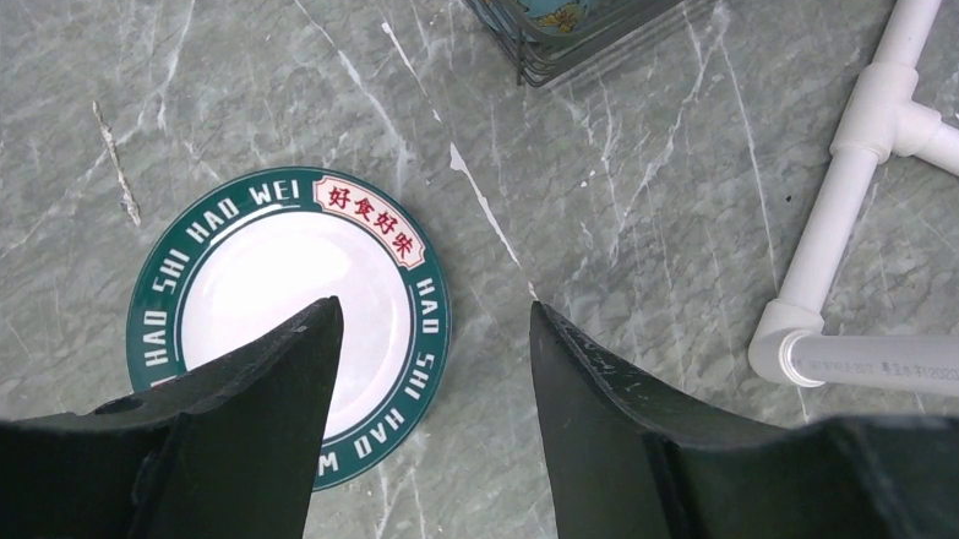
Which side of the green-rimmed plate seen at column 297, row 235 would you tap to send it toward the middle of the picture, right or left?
left
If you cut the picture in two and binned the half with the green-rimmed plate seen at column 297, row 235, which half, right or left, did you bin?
left
